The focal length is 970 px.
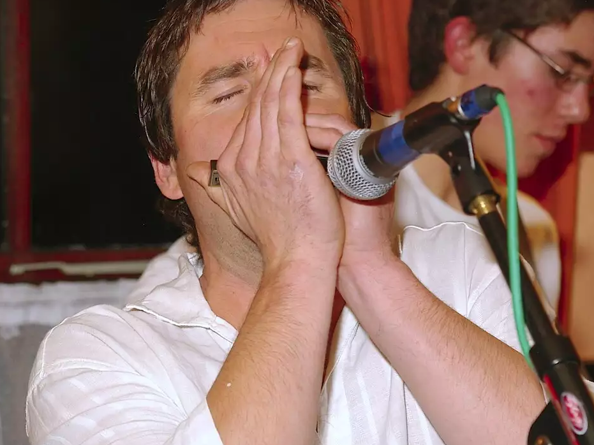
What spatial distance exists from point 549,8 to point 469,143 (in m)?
1.77

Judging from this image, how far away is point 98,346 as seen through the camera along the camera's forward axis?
1295 millimetres

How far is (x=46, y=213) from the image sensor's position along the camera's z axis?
2722 millimetres

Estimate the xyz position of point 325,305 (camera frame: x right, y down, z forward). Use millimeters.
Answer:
(33, 95, 1105)

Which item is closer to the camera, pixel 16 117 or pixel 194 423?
pixel 194 423

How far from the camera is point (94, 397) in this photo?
1170 mm

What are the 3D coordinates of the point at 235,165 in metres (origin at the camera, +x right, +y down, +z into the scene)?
(-0.07, -0.07, 1.16)

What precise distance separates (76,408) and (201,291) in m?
0.37

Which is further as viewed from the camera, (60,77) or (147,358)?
(60,77)

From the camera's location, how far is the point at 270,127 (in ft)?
3.65

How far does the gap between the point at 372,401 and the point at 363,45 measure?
1.34 metres

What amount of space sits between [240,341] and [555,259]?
176 centimetres

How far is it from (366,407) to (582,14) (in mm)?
1463

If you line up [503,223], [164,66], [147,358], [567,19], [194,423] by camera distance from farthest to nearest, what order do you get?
[567,19] → [164,66] → [147,358] → [194,423] → [503,223]

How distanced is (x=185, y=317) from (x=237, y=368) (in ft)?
1.37

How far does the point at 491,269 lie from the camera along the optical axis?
1.50 m

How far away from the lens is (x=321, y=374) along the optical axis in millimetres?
1076

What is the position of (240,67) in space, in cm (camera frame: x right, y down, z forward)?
(-8, -23, 143)

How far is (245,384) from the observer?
3.35ft

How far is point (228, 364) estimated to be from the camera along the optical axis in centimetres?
106

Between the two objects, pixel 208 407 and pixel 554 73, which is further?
pixel 554 73

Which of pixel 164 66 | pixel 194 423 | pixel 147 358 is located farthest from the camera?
pixel 164 66

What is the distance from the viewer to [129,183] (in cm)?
282
